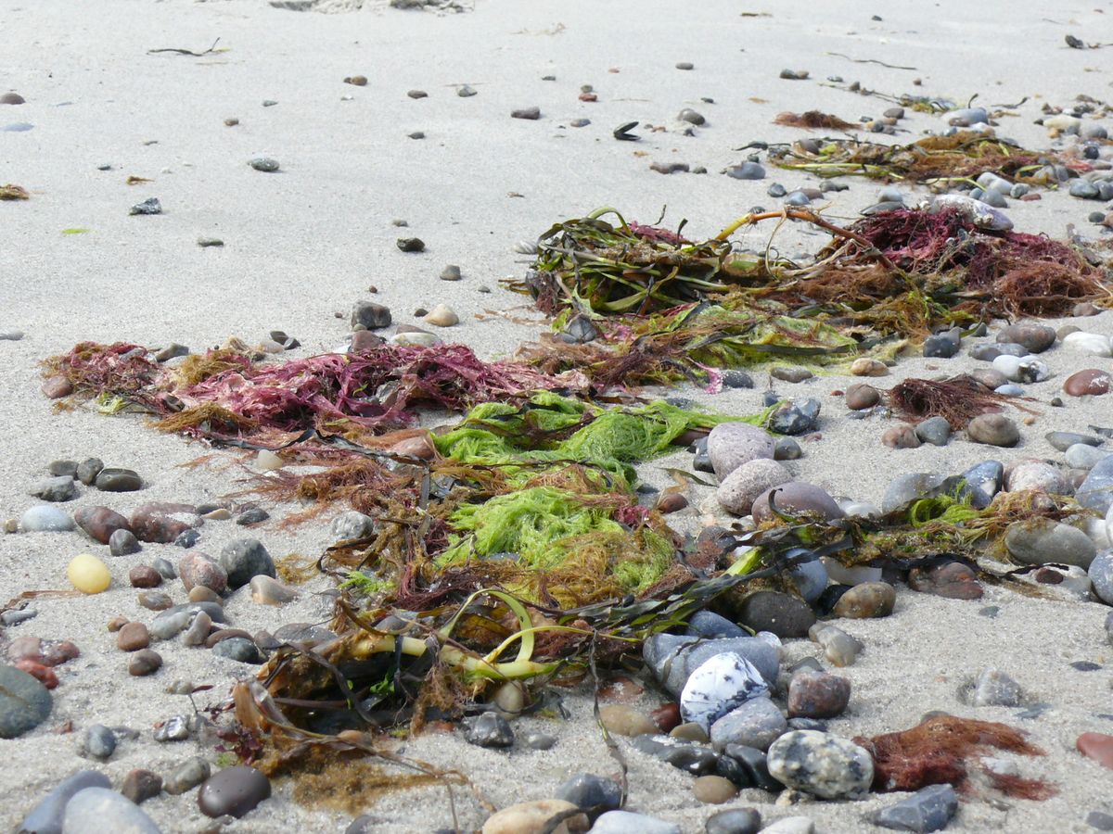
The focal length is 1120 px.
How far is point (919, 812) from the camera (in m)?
1.779
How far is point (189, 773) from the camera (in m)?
1.874
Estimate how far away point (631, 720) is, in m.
2.098
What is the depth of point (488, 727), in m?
2.039
